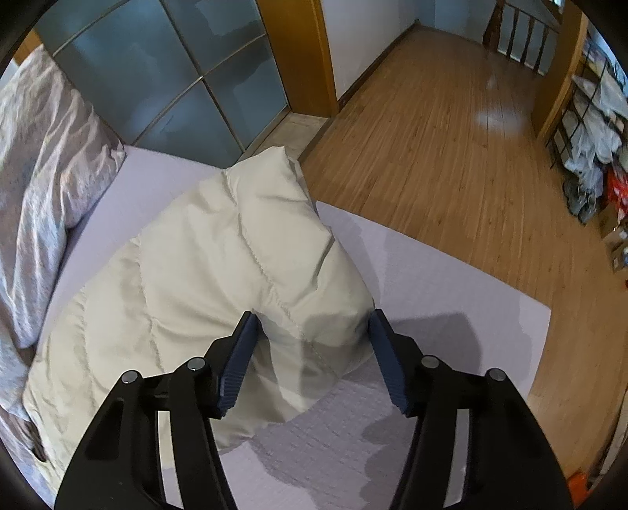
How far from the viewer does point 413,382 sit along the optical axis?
64 mm

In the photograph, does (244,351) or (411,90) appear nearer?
(244,351)

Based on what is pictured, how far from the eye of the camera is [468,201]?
852 mm

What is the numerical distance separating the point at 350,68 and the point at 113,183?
4.510 ft

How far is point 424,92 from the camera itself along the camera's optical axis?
45.68 inches

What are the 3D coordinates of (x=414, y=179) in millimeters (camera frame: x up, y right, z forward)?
(320, 429, 926)

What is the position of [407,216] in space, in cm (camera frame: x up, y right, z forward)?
(14.8, 35.9, 86.9)

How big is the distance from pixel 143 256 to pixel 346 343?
0.459ft

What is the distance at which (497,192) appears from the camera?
845 mm

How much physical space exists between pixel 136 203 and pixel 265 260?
172 mm

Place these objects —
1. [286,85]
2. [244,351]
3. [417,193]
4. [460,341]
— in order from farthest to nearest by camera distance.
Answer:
1. [286,85]
2. [417,193]
3. [460,341]
4. [244,351]

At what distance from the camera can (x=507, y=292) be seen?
11.1cm

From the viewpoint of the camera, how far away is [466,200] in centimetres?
85.4

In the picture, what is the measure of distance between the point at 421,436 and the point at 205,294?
0.111 meters

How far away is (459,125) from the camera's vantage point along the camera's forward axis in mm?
1022

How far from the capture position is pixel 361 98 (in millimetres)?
1181

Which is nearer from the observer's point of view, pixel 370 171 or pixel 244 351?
pixel 244 351

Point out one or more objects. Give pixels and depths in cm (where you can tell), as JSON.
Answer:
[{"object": "cluttered rack", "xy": [597, 118]}, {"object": "sheet", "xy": [432, 294], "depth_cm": 11.9}]
